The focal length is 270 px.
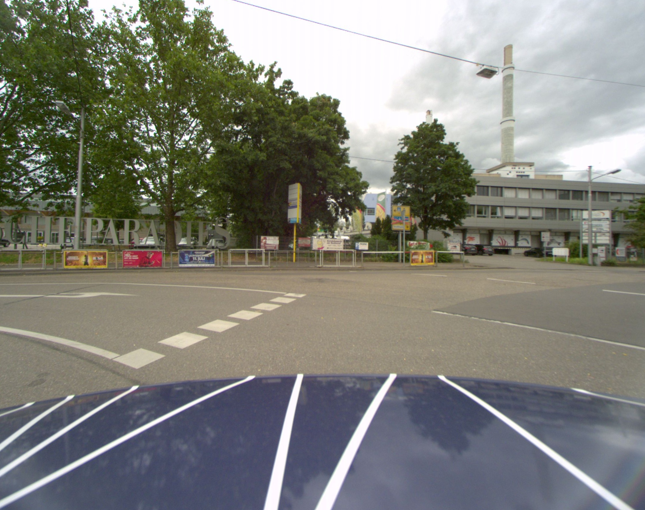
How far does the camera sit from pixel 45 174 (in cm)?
2036

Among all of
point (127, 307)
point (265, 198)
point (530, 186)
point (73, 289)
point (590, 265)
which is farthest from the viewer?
point (530, 186)

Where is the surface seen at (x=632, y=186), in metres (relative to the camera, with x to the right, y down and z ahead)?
(52.66, -11.82, 50.99)

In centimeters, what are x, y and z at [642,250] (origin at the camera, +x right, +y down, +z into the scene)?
(3121, -56, 2982)

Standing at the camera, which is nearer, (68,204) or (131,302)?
(131,302)

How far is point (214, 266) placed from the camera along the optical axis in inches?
571

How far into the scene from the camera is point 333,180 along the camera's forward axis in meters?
17.8

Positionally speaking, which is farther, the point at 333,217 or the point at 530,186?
the point at 530,186

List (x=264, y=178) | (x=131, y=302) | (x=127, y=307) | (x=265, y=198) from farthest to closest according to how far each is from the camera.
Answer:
(x=264, y=178) → (x=265, y=198) → (x=131, y=302) → (x=127, y=307)

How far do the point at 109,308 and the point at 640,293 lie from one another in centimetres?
1639

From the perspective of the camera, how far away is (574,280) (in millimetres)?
13987

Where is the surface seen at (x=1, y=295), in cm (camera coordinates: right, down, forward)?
(-900, 113, 704)

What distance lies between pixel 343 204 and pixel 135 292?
15.9 meters

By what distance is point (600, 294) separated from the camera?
989 cm

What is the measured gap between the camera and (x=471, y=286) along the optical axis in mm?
10648

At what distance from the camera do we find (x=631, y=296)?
387 inches

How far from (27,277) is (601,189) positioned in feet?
237

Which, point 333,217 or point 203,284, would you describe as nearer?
point 203,284

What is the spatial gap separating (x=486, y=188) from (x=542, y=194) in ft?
32.9

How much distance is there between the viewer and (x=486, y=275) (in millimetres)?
14780

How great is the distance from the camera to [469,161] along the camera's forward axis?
69.7 feet

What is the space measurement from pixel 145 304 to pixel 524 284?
43.8ft

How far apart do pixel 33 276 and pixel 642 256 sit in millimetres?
47971
